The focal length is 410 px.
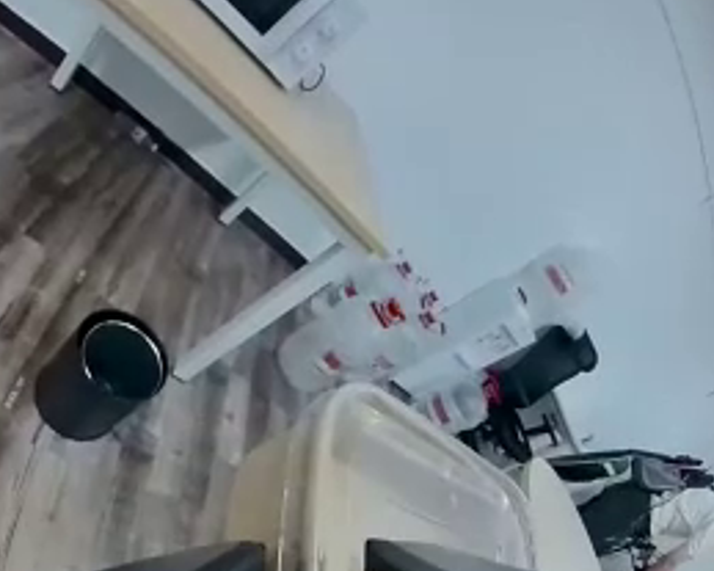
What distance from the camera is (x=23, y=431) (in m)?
0.779

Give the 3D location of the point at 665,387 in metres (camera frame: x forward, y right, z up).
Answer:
(3.543, 3.011, -0.897)

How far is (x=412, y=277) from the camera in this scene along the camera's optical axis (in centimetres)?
223.9

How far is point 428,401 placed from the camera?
8.248ft

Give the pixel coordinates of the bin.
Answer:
[100, 376]

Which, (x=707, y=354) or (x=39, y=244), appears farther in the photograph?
(x=707, y=354)

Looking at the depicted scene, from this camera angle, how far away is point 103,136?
1.611 m

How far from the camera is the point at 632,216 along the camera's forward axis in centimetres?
232.8

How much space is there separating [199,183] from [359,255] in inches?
54.44

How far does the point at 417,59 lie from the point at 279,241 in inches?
44.95

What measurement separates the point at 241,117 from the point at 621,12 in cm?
192.4

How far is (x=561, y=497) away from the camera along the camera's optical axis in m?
1.241

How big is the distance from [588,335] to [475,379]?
0.998 meters

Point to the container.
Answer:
(392, 473)

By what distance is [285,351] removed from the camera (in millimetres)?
1793

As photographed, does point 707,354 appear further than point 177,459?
Yes

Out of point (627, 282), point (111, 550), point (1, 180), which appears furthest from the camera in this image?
point (627, 282)

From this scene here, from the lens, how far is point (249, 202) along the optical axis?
1.991m

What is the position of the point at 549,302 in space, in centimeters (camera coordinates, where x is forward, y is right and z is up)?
(236.0, 112.2, -7.8)
